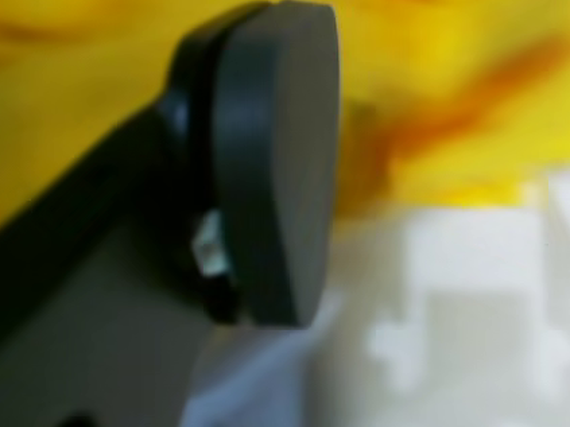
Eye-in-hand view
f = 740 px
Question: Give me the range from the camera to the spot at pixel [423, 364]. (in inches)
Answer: 10.2in

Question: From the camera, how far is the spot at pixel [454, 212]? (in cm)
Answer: 25.1cm

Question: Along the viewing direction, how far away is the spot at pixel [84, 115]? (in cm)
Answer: 30.0cm

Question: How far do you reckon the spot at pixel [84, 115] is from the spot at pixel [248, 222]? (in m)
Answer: 0.224m

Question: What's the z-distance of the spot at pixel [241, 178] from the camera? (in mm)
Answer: 87mm

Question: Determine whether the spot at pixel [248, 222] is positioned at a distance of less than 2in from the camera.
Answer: no

